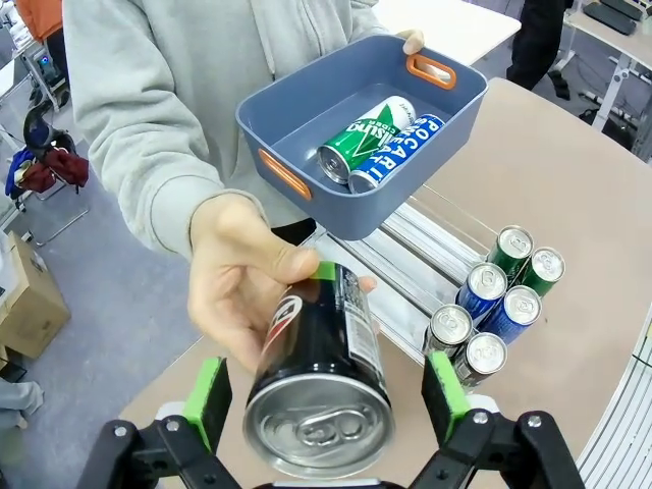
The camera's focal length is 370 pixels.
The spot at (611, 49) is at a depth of 2523 mm.
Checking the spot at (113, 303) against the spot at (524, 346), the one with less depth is the spot at (524, 346).
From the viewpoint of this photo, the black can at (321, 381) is 102 mm away.
